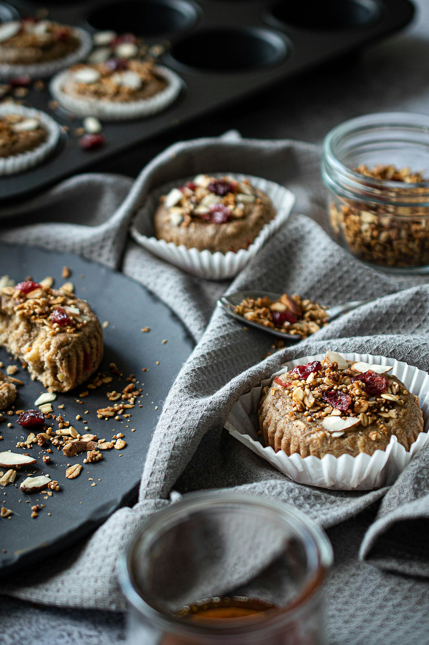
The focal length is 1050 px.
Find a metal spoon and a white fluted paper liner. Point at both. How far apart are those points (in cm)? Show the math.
Metal spoon: at (292, 337), depth ≈ 48.1 cm
White fluted paper liner: at (207, 257), depth ≈ 52.6 cm
Difference across the image ≈ 5.6 cm
Depth difference = 52.6 - 48.1 = 4.5 cm
Straight-line distance = sqrt(difference across the image^2 + depth difference^2) = sqrt(5.6^2 + 4.5^2) = 7.2 cm
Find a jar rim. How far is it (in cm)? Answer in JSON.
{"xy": [209, 502], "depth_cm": 33.5}
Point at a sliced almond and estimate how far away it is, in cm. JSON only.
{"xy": [371, 367], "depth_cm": 43.1}
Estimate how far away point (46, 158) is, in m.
0.61
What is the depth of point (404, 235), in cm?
51.7
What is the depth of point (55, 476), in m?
0.42
